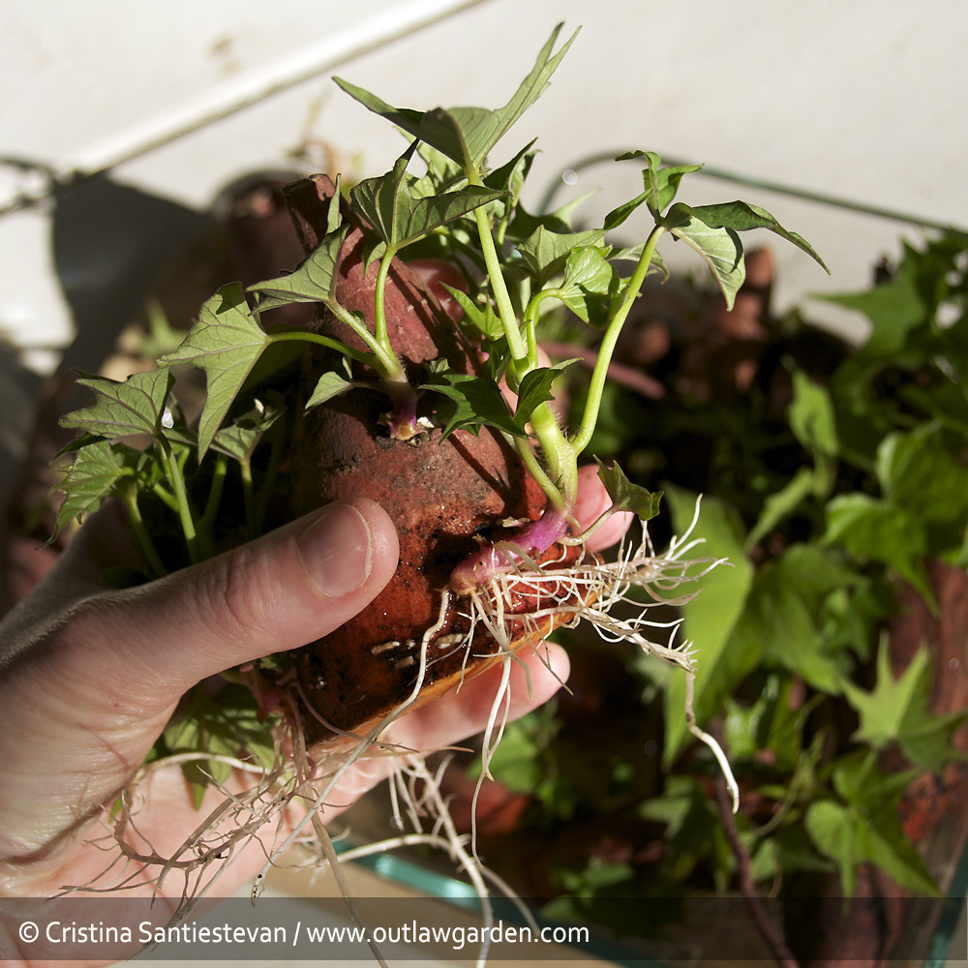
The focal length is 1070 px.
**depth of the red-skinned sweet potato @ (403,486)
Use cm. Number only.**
20.9

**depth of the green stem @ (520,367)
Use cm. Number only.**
20.3

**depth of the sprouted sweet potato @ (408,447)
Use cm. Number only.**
20.9

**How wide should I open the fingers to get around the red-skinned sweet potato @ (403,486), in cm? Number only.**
4.8

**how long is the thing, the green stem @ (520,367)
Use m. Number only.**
0.068

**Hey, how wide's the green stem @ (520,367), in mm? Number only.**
5

